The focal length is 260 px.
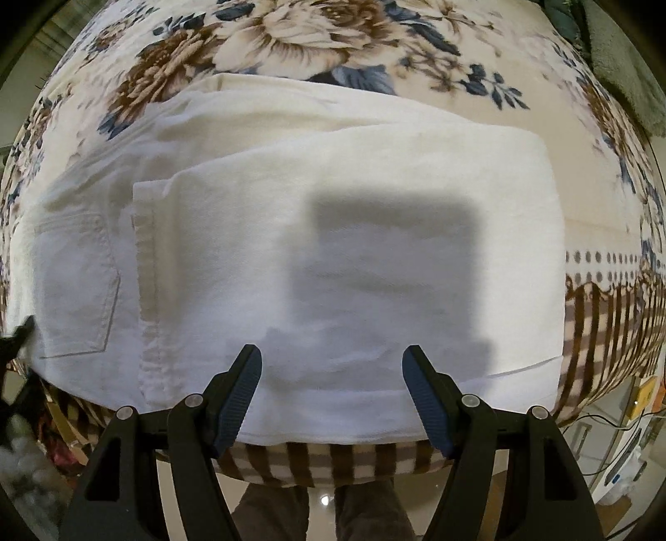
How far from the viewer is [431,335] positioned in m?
0.13

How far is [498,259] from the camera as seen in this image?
133mm

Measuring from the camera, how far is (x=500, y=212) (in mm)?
132

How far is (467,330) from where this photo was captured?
5.28 inches

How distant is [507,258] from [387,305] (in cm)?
8.6

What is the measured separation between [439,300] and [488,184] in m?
0.08

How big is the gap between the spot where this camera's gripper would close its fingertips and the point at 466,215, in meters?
0.11

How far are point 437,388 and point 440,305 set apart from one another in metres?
0.07

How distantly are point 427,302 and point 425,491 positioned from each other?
2.137 ft

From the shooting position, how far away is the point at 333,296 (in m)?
0.13

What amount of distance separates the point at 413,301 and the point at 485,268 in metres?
0.05

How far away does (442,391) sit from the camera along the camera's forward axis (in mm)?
74

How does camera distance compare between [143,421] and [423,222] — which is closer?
[143,421]

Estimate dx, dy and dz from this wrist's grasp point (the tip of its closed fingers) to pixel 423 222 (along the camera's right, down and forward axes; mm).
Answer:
(50, -69, 3)

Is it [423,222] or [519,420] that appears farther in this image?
[423,222]

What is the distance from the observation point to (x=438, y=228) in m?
0.13

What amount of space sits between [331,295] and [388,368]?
0.05 metres

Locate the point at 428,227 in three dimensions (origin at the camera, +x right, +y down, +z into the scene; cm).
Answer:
(5.4, -3.0, 13.3)

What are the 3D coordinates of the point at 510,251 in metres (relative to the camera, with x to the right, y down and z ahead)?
(0.115, -0.020, 0.133)

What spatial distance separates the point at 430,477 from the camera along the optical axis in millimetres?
466

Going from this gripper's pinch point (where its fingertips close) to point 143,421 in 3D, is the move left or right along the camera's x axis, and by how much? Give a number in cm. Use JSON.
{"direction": "left", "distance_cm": 6.1}

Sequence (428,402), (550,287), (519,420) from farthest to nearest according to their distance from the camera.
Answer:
(550,287), (428,402), (519,420)

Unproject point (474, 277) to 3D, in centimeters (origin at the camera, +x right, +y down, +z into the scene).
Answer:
(8.5, -0.3, 13.4)

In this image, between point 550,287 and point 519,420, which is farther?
point 550,287

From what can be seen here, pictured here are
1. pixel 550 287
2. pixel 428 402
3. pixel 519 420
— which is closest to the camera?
pixel 519 420

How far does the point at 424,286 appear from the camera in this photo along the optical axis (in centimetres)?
13.3
